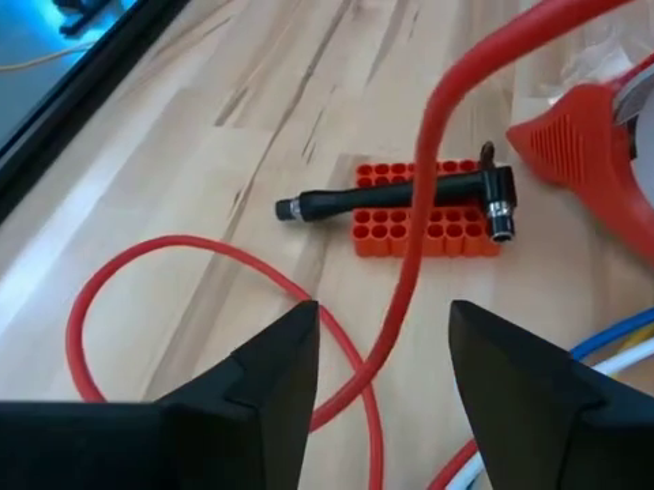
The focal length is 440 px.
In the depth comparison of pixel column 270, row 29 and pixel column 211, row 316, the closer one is pixel column 211, row 316.
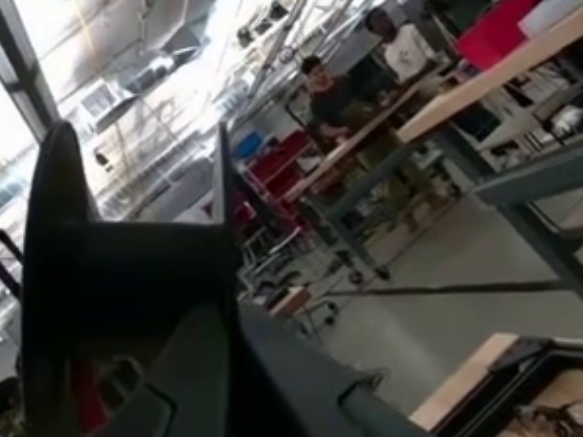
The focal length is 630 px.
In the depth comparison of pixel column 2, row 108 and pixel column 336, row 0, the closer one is pixel column 2, row 108.
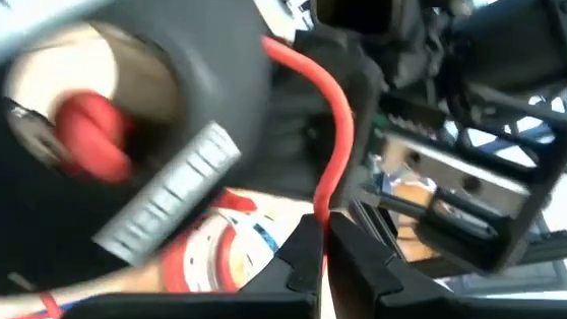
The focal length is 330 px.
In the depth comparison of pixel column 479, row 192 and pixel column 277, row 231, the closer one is pixel column 479, row 192.
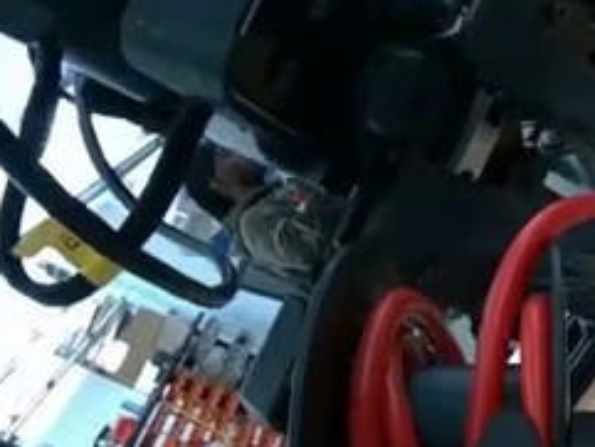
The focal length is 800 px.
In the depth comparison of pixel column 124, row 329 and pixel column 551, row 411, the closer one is pixel column 551, row 411.
